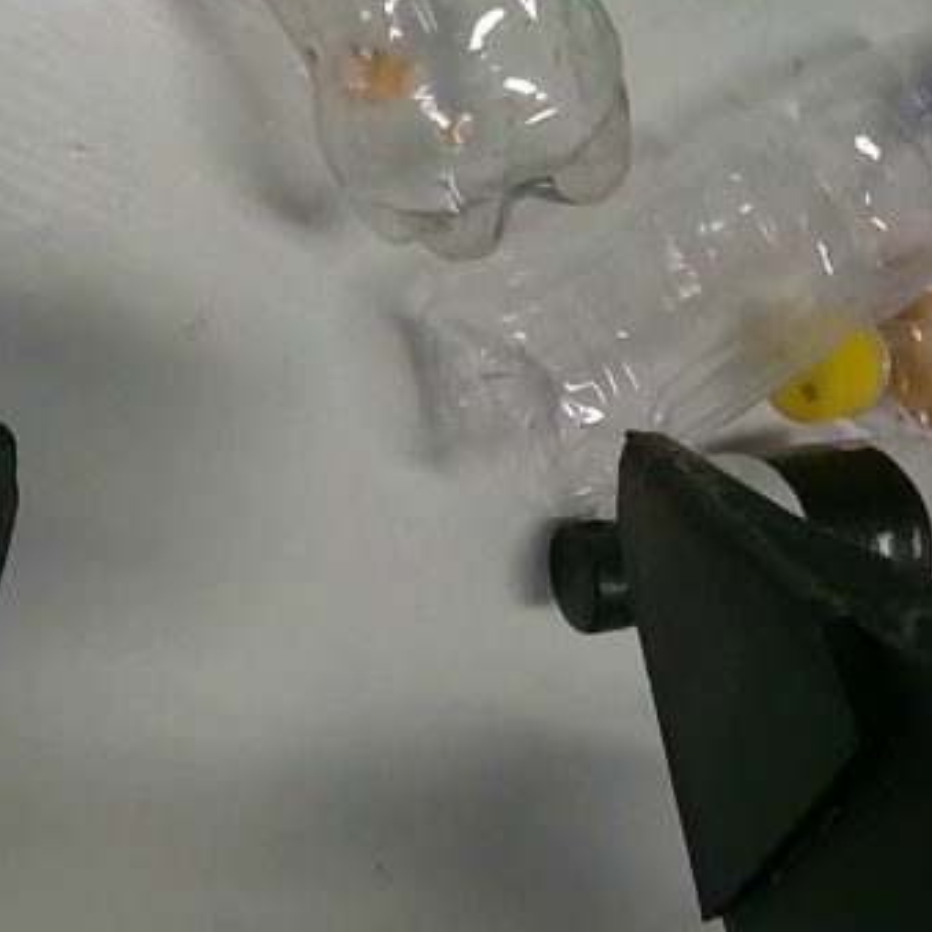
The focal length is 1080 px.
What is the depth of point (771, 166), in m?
0.258
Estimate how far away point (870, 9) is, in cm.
31.1
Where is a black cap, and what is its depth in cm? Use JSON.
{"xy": [586, 573], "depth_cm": 30.4}
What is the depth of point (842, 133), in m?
0.265
